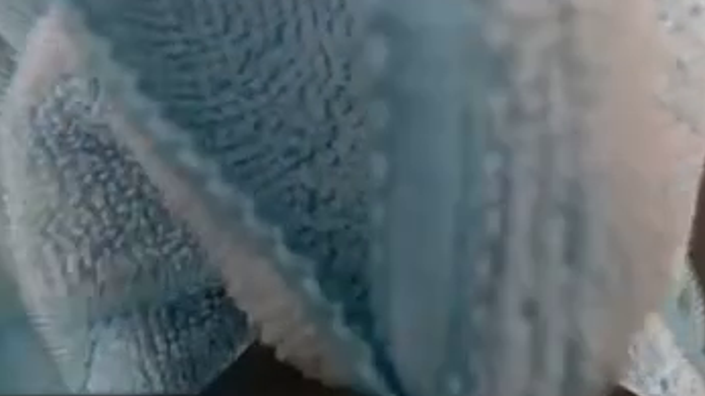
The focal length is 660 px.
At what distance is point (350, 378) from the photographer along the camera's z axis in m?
0.063

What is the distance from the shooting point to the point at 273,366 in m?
0.064

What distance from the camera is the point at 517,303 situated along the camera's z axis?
68 millimetres

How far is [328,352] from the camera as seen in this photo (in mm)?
66

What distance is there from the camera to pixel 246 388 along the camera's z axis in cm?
6.0
